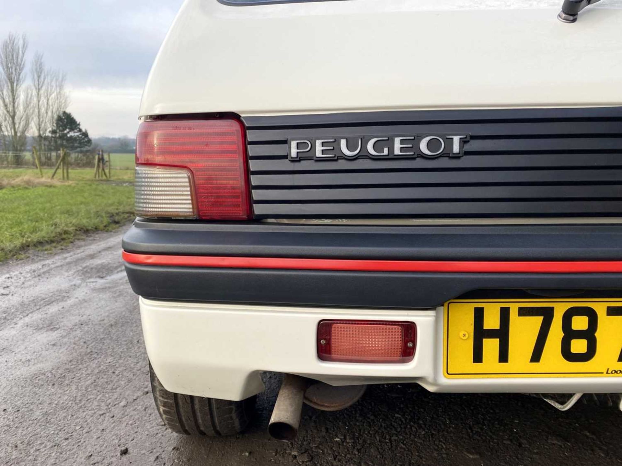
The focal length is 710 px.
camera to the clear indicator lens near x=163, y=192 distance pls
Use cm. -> 110.5 cm.
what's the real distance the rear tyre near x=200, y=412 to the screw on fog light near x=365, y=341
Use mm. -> 389 mm.
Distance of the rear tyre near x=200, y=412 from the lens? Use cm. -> 126.9 cm.
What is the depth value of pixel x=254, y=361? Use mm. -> 1071 mm.
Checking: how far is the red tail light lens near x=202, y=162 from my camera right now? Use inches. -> 42.9 in.
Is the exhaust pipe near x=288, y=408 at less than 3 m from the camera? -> Yes.
